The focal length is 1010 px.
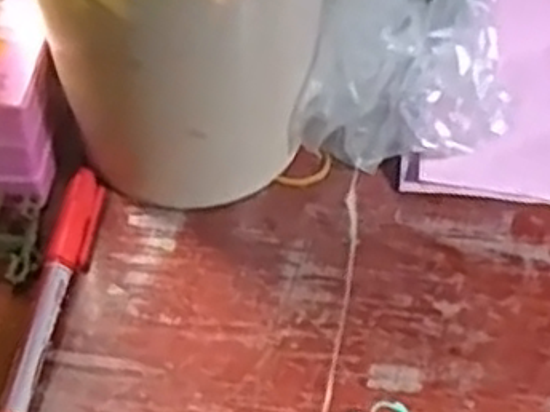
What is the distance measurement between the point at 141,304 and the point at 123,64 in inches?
3.56

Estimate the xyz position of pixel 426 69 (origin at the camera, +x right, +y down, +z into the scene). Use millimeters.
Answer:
(60, -54, 404)

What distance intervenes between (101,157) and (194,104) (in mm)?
62

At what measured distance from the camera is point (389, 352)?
0.368 meters

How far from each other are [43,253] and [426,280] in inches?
5.84

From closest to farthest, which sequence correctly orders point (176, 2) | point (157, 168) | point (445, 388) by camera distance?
point (176, 2) < point (445, 388) < point (157, 168)

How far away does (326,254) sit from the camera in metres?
0.397

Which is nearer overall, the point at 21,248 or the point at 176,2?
the point at 176,2

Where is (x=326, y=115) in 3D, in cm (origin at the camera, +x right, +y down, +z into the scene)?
(2.0, -3.5, 40.0)

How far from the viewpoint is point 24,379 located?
0.349m

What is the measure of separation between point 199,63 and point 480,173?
0.440 ft

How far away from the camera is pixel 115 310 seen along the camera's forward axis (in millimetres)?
375

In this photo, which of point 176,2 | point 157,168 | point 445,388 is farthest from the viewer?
point 157,168

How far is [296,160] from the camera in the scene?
42.7 cm

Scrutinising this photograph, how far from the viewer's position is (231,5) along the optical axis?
326 millimetres

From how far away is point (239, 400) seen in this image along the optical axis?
0.353m

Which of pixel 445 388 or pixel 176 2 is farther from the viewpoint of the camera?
pixel 445 388

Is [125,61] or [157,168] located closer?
[125,61]

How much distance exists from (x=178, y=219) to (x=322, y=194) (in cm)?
6.1

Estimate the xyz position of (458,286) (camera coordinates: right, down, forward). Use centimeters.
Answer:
(7.0, 3.1, 38.8)

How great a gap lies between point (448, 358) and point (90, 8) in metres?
0.175

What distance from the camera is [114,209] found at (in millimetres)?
406

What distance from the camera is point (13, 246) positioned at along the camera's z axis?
39.0 centimetres
